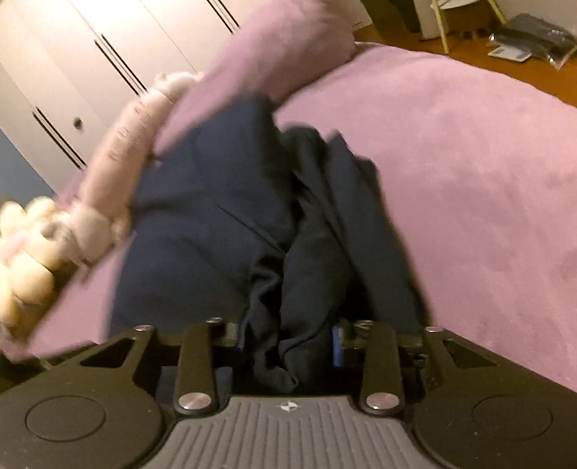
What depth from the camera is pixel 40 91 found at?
180.1cm

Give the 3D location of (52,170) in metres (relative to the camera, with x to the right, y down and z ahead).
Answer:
(-2.095, -0.565, 2.235)

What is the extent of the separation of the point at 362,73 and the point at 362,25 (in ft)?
9.966

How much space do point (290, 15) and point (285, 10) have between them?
0.025m

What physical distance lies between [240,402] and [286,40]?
0.720 meters

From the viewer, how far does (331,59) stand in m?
0.643

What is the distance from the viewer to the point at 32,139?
203.1 centimetres

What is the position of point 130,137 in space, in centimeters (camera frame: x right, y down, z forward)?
(-41.7, -25.5, 74.9)

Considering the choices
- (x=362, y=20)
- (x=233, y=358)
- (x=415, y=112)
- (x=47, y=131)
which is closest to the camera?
(x=233, y=358)

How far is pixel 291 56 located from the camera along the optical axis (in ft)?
2.051

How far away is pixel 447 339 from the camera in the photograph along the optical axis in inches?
3.12

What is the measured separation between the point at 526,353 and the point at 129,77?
249.5 cm

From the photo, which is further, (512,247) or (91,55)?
(91,55)

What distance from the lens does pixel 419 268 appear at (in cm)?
20.5

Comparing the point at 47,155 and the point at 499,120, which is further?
the point at 47,155

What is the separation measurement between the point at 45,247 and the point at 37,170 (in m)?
2.120

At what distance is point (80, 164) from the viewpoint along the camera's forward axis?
225.1cm

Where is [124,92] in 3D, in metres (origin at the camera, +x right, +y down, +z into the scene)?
(-1.205, -1.037, 1.971)

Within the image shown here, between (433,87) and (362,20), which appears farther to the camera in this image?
(362,20)

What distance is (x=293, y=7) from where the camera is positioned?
60.0 centimetres

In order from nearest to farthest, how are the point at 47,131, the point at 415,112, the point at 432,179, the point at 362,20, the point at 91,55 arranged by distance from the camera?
1. the point at 432,179
2. the point at 415,112
3. the point at 91,55
4. the point at 47,131
5. the point at 362,20

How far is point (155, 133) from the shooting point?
785 mm

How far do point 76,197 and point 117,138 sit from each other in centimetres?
46.1
